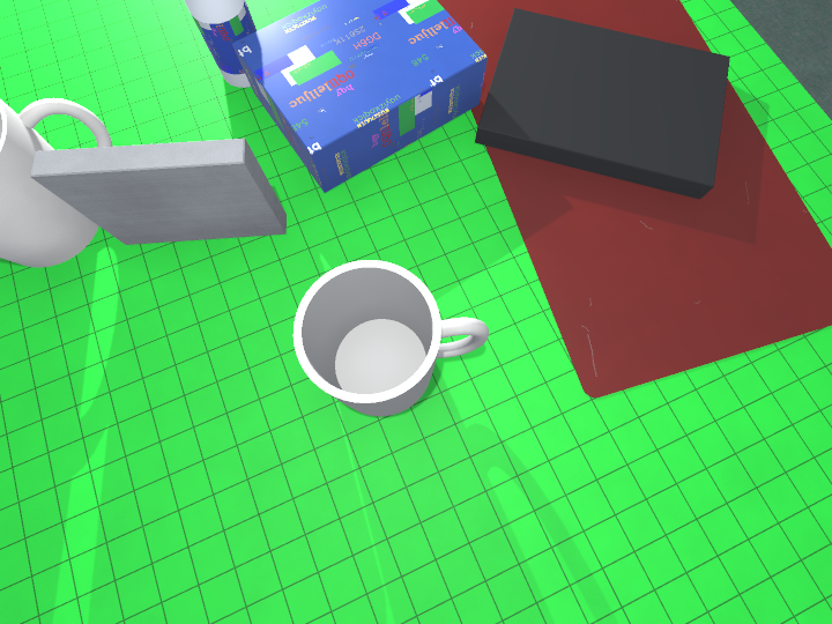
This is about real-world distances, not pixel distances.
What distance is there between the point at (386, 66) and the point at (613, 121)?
roughly 18.8 cm
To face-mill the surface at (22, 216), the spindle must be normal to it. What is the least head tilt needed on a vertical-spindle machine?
roughly 86°
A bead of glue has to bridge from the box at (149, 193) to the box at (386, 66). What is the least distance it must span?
roughly 3.5 cm
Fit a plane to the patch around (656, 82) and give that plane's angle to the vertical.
roughly 90°
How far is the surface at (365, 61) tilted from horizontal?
roughly 0°
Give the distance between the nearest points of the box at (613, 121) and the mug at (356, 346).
roughly 16.8 cm
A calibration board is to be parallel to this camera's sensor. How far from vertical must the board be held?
roughly 73°
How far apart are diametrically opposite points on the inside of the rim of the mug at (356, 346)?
roughly 6.8 cm
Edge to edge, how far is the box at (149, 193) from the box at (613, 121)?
roughly 17.0 cm
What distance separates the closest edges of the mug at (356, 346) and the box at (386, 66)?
roughly 11.2 cm
